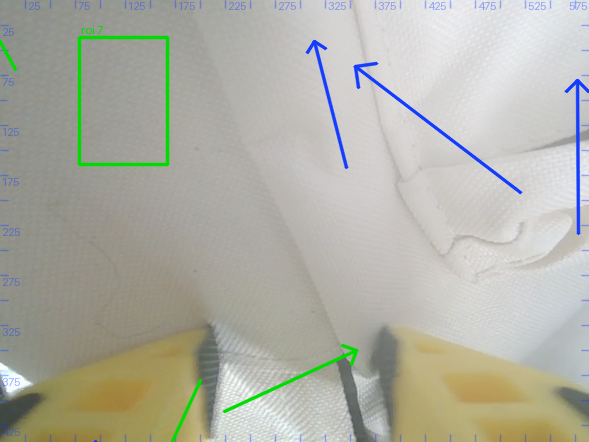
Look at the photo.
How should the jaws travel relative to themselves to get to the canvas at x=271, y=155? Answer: left by 5 mm, then up by 46 mm, then forward by 0 mm
